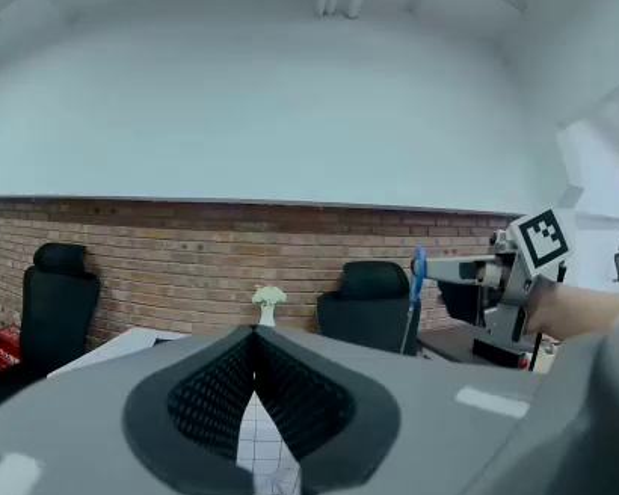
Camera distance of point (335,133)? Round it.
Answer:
About 41 inches.
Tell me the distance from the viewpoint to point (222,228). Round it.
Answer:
About 42 inches.
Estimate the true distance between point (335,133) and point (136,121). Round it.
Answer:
About 41 inches.
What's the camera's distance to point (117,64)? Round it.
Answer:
About 32 inches.
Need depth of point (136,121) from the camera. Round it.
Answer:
About 33 inches.
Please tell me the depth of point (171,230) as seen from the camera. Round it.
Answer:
About 39 inches.
